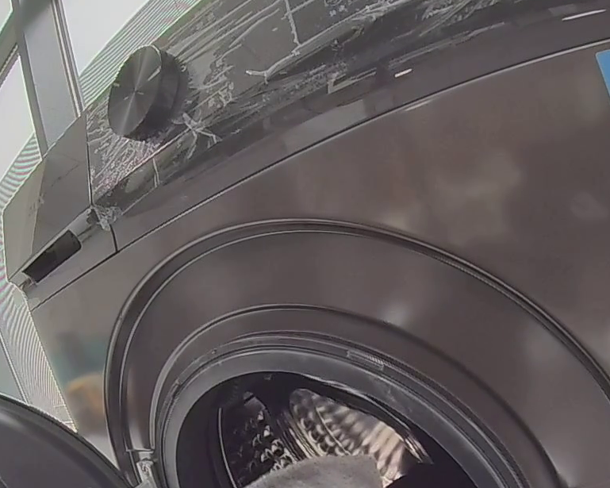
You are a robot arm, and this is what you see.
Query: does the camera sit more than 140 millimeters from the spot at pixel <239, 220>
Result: Yes
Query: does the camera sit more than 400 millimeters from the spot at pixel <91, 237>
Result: No
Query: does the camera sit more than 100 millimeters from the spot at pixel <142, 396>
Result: Yes
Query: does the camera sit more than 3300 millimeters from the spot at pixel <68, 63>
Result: No
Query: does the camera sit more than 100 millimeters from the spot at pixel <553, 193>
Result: Yes
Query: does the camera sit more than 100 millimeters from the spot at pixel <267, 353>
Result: Yes
